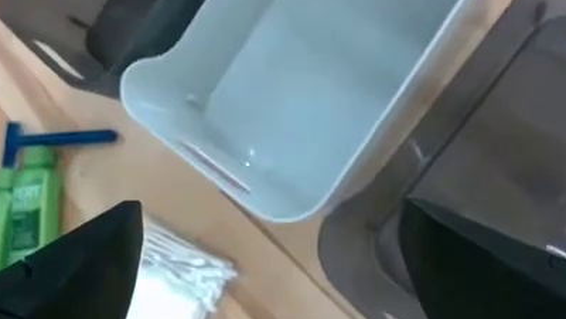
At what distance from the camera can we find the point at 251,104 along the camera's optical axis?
1.019ft

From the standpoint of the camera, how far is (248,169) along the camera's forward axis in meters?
0.297

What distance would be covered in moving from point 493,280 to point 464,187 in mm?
188

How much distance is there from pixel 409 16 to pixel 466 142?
8.5cm

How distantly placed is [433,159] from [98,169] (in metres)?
0.240

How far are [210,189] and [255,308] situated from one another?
8.3cm

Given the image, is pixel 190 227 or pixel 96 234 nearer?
pixel 96 234

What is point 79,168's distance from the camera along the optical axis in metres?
0.353

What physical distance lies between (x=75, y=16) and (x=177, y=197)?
0.571 ft

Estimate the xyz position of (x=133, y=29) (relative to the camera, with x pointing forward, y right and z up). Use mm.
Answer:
(358, -120, 104)

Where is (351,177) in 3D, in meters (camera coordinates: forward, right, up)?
(0.203, 0.029, -0.008)

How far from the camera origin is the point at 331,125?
0.290 metres

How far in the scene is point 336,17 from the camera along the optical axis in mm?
304

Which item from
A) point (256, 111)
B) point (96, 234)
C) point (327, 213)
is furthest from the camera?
point (256, 111)

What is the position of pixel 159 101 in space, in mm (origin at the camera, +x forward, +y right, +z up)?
(265, -73, 34)

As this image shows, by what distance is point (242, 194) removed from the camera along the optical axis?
0.712 feet

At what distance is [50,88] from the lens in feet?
1.252

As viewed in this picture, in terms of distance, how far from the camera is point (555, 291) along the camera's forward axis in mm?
71

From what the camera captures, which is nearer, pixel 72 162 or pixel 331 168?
pixel 331 168

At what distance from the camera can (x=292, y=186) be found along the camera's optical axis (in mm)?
290

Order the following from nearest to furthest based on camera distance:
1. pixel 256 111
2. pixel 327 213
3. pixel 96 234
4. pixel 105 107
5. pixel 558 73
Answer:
1. pixel 96 234
2. pixel 327 213
3. pixel 558 73
4. pixel 256 111
5. pixel 105 107

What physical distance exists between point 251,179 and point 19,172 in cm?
20.5

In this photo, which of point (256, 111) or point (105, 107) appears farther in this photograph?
point (105, 107)
